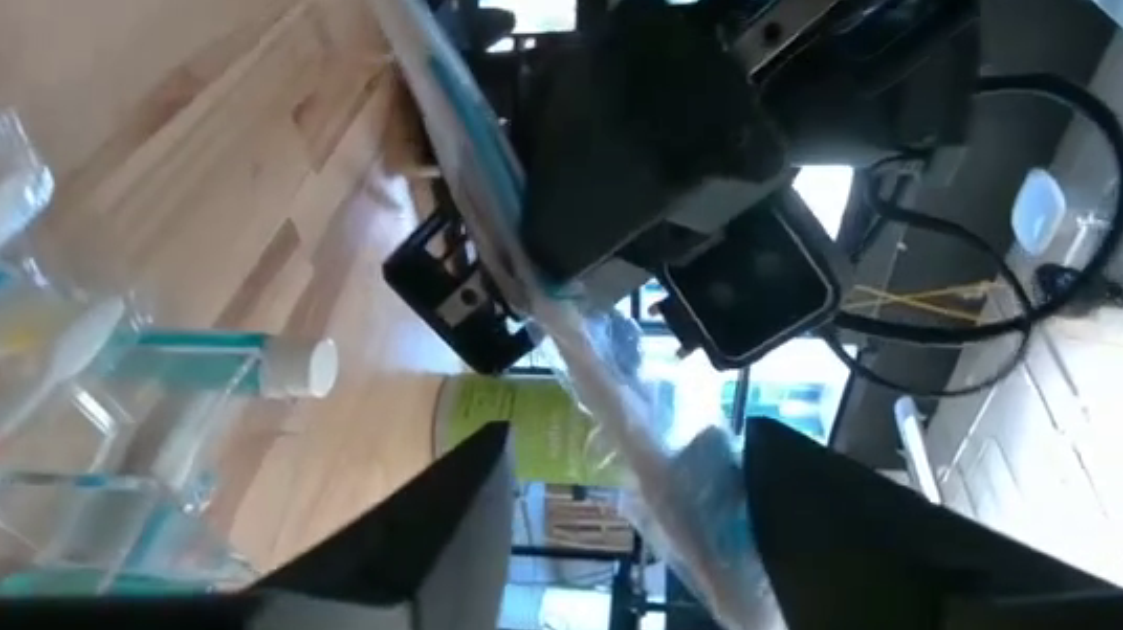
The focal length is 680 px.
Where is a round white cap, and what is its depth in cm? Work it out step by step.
Location: (298, 371)
Edges: (262, 366), (338, 366)
Size in pixels = 338 − 262 = 76 px
Real size ≈ 2.7 cm
Distance from the camera = focal length × real size / size in pixels = 680 × 2.7 / 76 = 24.2 cm
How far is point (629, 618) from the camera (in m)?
3.29
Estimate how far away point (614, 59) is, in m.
0.15
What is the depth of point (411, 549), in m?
0.06
